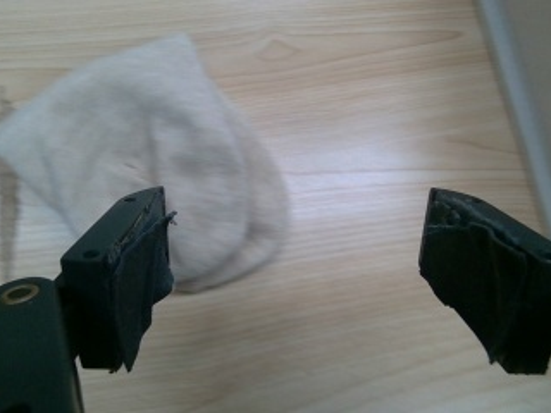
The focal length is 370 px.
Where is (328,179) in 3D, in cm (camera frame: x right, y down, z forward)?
(2.4, -1.2, 17.6)

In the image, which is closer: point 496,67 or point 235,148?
point 235,148

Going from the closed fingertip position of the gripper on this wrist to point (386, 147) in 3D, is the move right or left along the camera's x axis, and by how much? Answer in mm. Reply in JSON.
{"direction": "right", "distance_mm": 49}

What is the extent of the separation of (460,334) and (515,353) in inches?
4.31

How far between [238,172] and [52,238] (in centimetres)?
8.2

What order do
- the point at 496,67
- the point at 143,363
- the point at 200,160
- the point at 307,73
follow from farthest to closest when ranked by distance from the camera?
the point at 496,67, the point at 307,73, the point at 200,160, the point at 143,363

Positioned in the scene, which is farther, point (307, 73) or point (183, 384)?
point (307, 73)

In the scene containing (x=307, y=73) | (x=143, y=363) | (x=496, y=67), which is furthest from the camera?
(x=496, y=67)

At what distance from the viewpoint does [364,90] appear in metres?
0.190

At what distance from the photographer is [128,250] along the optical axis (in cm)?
7.2

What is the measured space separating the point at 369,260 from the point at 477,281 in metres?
0.090

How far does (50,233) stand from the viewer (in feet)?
0.483

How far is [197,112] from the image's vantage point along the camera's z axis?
16.9 centimetres

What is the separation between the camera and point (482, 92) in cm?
20.4

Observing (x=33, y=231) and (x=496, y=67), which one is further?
(x=496, y=67)

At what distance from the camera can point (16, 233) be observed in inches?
5.69

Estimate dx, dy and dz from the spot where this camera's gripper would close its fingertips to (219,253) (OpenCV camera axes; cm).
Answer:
(-2.9, 1.4, 4.6)

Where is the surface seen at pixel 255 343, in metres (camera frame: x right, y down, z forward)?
(-0.008, 0.057, 0.154)

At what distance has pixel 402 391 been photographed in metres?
0.162

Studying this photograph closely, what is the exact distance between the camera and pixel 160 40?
17.3 cm

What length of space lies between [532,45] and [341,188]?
13.6cm

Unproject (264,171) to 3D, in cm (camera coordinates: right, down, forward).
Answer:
(-0.5, -1.6, 17.0)

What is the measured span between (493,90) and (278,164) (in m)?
0.129

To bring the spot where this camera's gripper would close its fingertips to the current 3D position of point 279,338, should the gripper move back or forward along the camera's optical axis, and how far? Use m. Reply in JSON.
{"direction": "forward", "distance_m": 0.044}

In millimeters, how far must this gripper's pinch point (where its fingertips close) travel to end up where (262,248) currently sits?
53

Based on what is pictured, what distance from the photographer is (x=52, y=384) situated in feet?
0.154

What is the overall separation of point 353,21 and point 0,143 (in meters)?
0.178
